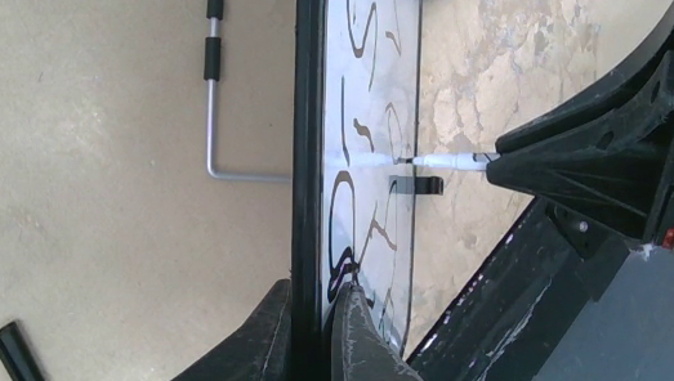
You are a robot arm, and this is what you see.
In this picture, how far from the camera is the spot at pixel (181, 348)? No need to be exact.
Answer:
Approx. 0.35 m.
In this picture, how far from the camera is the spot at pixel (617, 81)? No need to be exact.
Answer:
Approx. 0.22 m.
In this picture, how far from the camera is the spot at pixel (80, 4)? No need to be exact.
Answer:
Approx. 0.32 m.
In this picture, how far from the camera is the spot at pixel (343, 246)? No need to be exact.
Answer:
Approx. 0.14 m.
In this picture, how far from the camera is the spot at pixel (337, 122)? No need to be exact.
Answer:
Approx. 0.13 m.
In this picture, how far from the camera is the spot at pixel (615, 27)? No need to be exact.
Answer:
Approx. 0.52 m.
